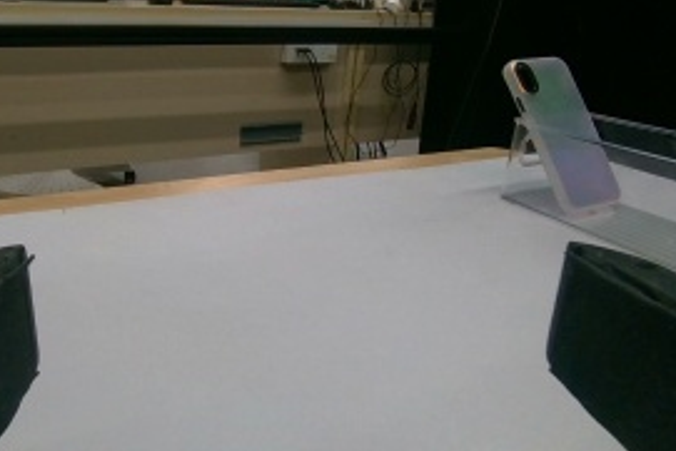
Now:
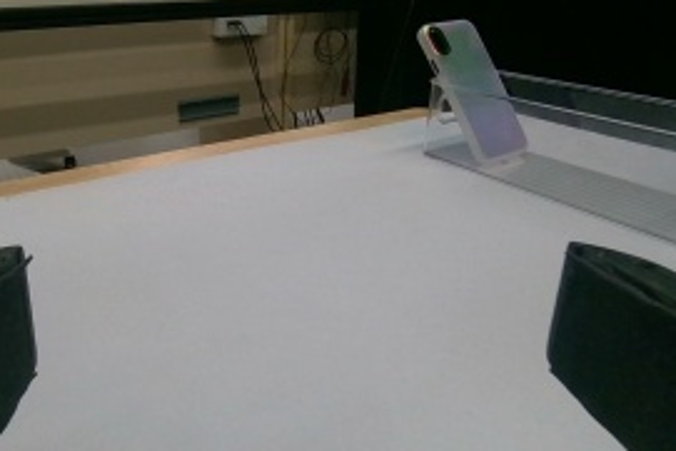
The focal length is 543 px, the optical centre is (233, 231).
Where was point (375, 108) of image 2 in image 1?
[443, 145]
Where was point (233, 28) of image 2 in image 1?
[302, 55]
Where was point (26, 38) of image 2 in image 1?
[99, 55]
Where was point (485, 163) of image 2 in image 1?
[570, 212]
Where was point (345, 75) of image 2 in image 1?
[412, 109]
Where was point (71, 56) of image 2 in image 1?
[140, 74]
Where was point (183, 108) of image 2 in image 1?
[245, 131]
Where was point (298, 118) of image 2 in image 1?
[360, 149]
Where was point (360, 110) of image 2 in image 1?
[427, 146]
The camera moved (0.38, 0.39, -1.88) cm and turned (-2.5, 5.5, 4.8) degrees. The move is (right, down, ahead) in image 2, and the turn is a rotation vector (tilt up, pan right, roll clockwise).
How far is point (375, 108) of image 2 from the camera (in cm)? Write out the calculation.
Same point in image 1: (443, 145)
Lens distortion: small
Without the rotation = (443, 145) rotated by (2.5, -5.5, -4.8) degrees = (378, 109)
Parallax in x = 378 - 375 = 3 px, too small to triangulate
Depth by eye ≈ 162.8 cm
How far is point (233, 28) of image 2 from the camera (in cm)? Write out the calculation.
Same point in image 1: (302, 55)
Lens distortion: small
Without the rotation = (302, 55) rotated by (2.5, -5.5, -4.8) degrees = (234, 27)
Parallax in x = 234 - 233 = 1 px, too small to triangulate
Depth by eye ≈ 160.4 cm
